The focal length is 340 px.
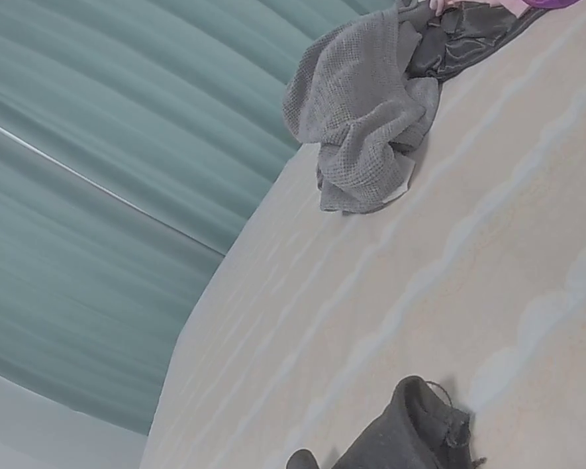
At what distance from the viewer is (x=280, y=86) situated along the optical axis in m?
1.424

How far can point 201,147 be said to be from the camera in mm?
1515

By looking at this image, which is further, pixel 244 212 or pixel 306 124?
pixel 244 212

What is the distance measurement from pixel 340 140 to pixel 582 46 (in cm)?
19.2

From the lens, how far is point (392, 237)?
241mm

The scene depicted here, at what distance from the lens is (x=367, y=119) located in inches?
10.78

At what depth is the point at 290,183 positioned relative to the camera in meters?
0.828

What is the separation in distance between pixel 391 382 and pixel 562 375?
88 mm

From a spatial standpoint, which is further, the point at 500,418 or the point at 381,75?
the point at 381,75

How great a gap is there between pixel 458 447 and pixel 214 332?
600 millimetres

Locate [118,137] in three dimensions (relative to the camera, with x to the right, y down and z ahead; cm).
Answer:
(-74.9, -43.6, 148.9)

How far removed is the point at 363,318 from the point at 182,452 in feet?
1.353

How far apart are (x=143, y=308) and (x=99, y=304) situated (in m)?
0.254

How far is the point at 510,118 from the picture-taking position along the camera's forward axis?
0.200m

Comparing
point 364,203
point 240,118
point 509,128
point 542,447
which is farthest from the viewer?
point 240,118

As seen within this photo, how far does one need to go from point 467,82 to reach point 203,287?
64.40 inches

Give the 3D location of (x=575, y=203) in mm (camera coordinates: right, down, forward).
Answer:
(117, -21, 117)

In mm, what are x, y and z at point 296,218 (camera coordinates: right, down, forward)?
(5, -25, 536)

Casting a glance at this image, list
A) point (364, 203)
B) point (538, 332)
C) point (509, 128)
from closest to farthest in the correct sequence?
point (538, 332) < point (509, 128) < point (364, 203)

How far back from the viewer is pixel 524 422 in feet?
0.275

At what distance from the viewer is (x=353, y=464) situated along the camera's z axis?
0.399 ft

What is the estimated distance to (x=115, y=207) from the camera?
1602mm

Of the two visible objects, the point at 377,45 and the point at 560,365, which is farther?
the point at 377,45
